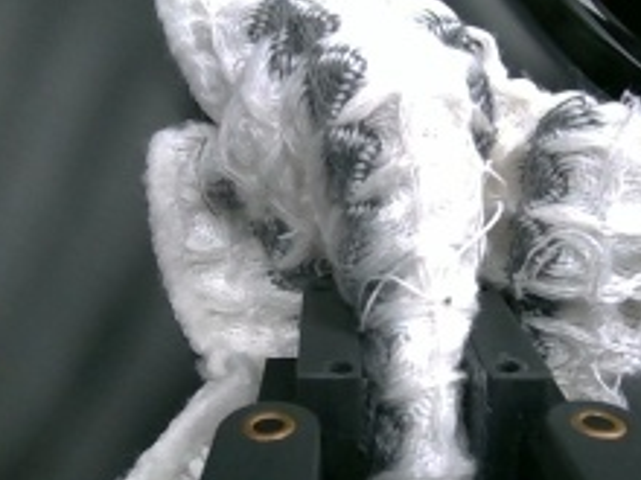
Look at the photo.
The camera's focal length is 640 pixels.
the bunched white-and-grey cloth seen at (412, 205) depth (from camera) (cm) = 9
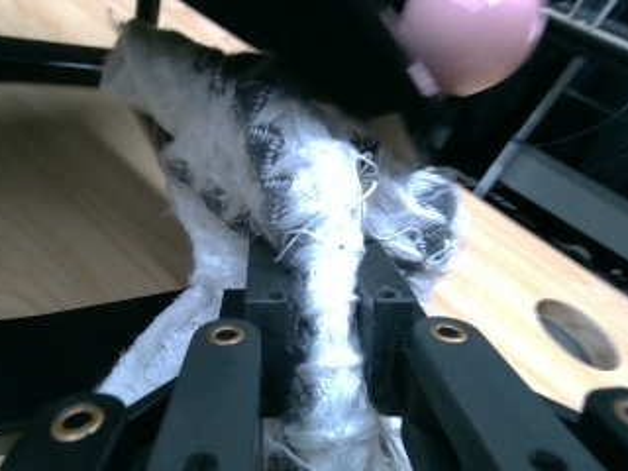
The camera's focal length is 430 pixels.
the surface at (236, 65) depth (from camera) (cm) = 9
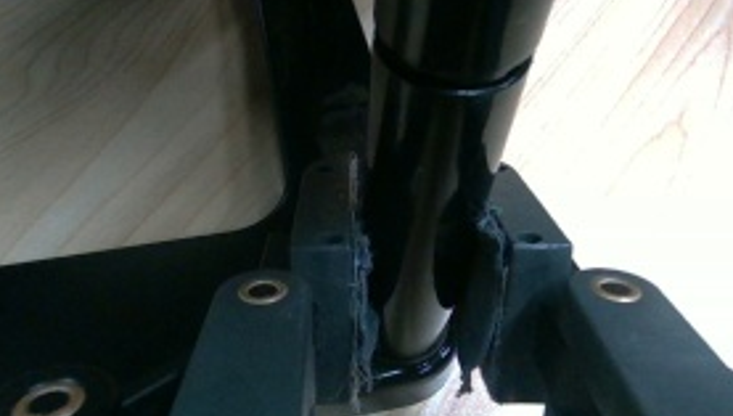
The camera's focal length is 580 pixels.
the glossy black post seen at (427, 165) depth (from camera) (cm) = 7
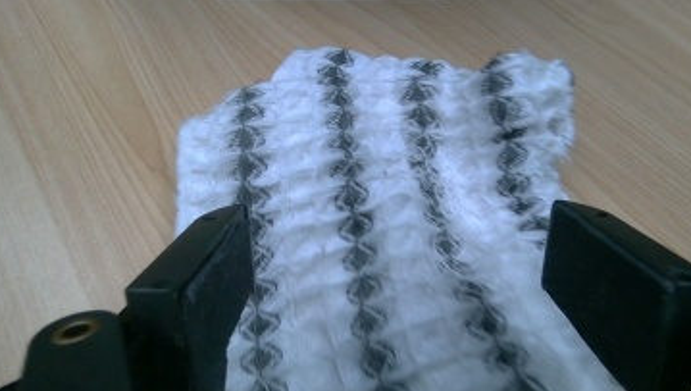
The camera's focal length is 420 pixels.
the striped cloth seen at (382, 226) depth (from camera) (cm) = 14
